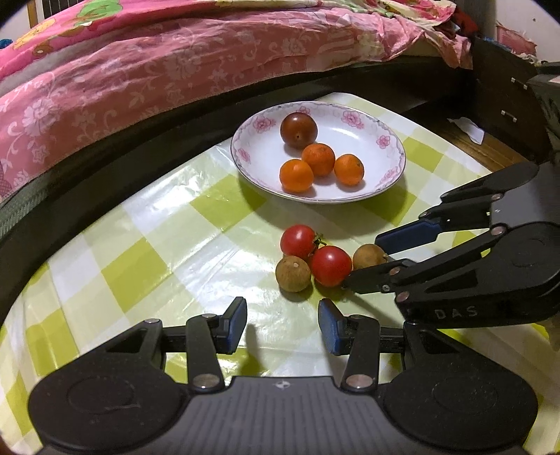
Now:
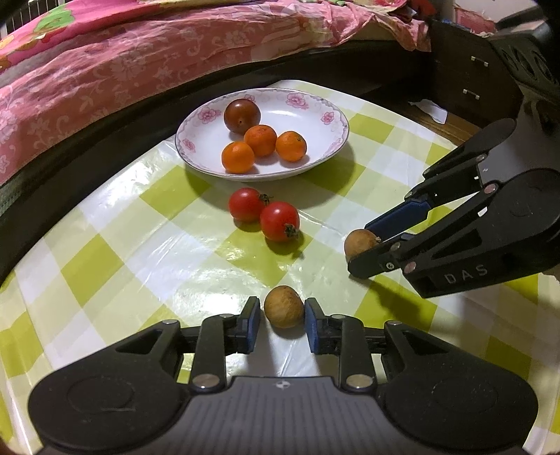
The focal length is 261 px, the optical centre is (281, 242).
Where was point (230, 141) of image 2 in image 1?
[287, 156]
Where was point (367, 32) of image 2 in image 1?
[416, 48]
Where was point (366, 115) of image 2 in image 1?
[417, 140]
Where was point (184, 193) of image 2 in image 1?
[237, 205]
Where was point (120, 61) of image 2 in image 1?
[174, 58]
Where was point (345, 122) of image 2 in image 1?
[401, 149]
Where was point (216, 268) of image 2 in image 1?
[272, 290]
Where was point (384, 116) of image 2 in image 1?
[433, 142]
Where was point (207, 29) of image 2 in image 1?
[265, 34]
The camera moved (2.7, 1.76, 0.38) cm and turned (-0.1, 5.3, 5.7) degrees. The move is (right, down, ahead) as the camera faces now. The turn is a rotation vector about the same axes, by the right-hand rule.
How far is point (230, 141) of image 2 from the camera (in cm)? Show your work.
Same point in image 1: (287, 156)
Lens distortion: too large to triangulate
Depth ≈ 27.9 cm
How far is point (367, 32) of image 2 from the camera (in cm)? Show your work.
Same point in image 1: (416, 48)
Lens distortion: too large to triangulate
Depth ≈ 49.7 cm
